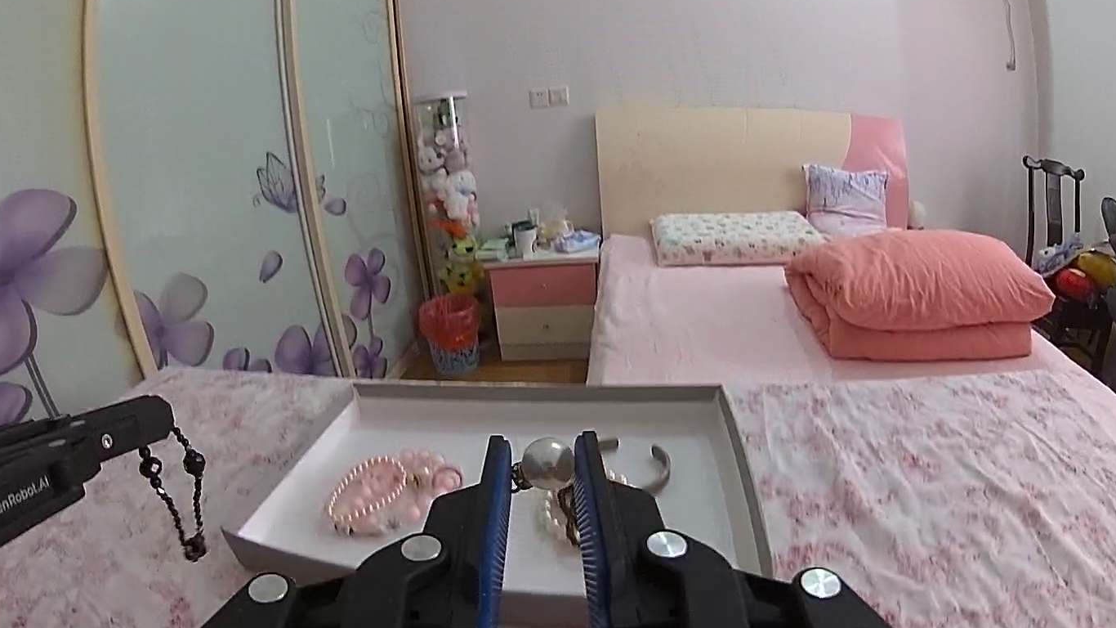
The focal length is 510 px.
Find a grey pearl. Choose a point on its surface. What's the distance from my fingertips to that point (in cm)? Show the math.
Where the fingertips would meet: at (547, 462), depth ≈ 12.9 cm
Grey pearl: at (546, 462), depth ≈ 11.8 cm
Ahead = object depth - fingertip depth = 11.8 - 12.9 = -1.1 cm
Right of the fingertips ≈ 0.0 cm
Down from the fingertips ≈ -0.3 cm
Total distance = √(ahead² + right² + down²) = √((-1.1)² + 0.0² + (-0.3)²) = 1.1 cm
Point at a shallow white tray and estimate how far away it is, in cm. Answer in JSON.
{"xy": [709, 499], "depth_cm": 30.9}
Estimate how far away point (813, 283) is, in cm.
130.4
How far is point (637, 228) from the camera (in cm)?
216.1
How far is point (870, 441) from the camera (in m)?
0.333
